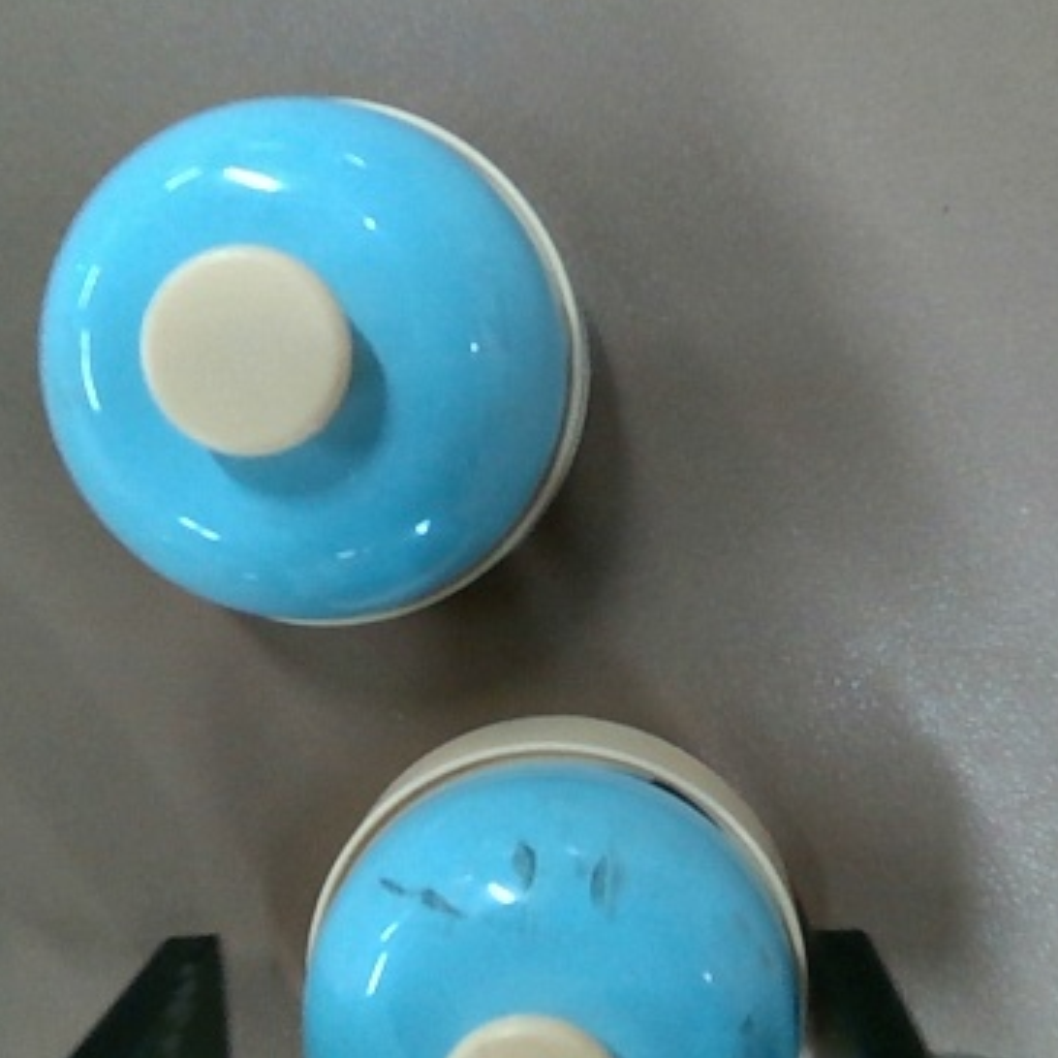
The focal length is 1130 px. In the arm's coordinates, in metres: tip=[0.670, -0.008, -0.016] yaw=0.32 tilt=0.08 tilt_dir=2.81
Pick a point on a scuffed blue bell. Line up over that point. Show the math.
Scuffed blue bell: at (550, 1012)
Spot straight below the gripper: (517, 963)
Offset right in the image ≈ 0.010 m
Offset up in the image ≈ 0.018 m, after correcting for the viewing angle (in raw pixels, the point is below the landing spot)
Image right, in the arm's axes = (cos(yaw), sin(yaw)) = (cos(0.32), sin(0.32)) = (0.949, 0.315)
Image up, in the arm's axes = (-sin(yaw), cos(yaw)) = (-0.315, 0.949)
Move = offset right × image right + offset up × image up = 0.010 × (0.949, 0.315) + 0.018 × (-0.315, 0.949) = (0.004, 0.020) m
Target = tip + move = (0.670, -0.008) + (0.004, 0.020) = (0.674, 0.012) m
Distance to move = √(0.004² + 0.020²) = 0.02040 m
Lined up already (within 0.02 m)? 0.02040 ≥ 0.02, so no
